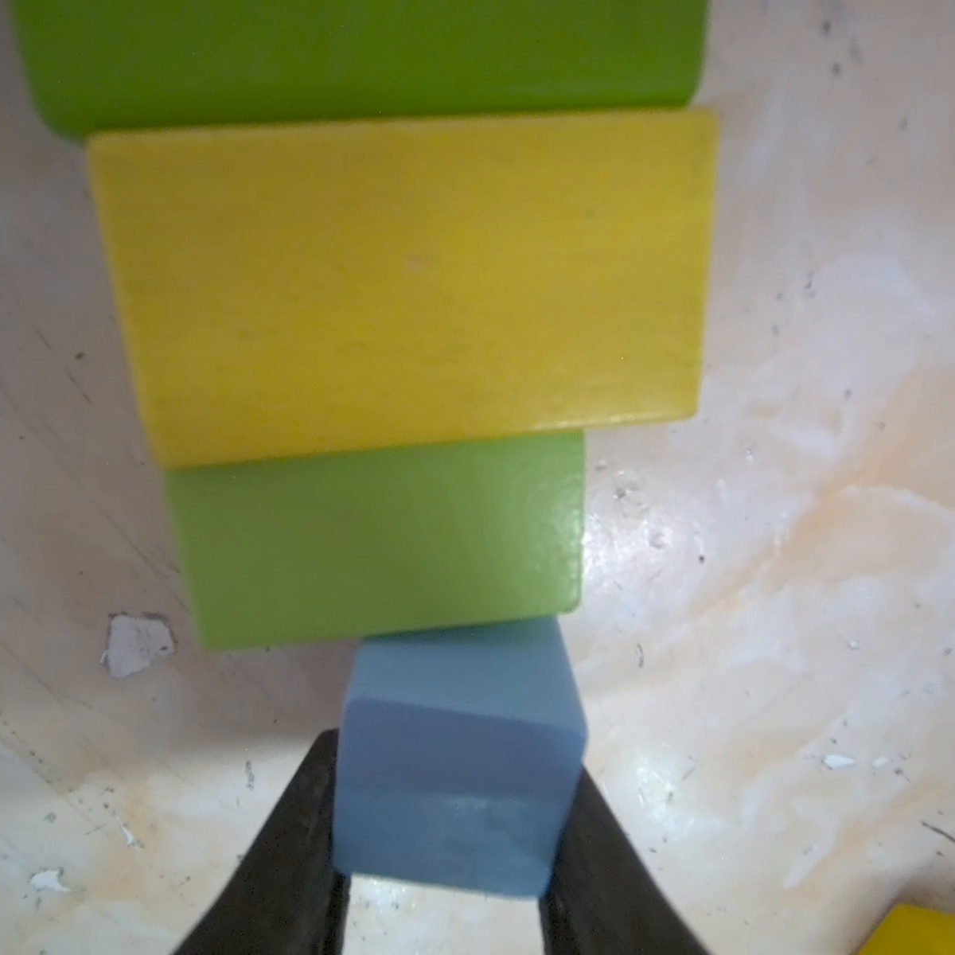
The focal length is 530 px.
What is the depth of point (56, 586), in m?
0.088
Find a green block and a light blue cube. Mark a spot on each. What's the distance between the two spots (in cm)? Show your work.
Green block: at (434, 535), depth ≈ 6.5 cm
Light blue cube: at (461, 750), depth ≈ 6.7 cm
Gap across the image ≈ 2.6 cm
Depth gap = 6.7 - 6.5 = 0.2 cm
Straight-line distance = √(gap across the image² + depth gap²) = √(2.6² + 0.2²) = 2.6 cm
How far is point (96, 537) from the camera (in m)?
0.086
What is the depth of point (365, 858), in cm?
7.2
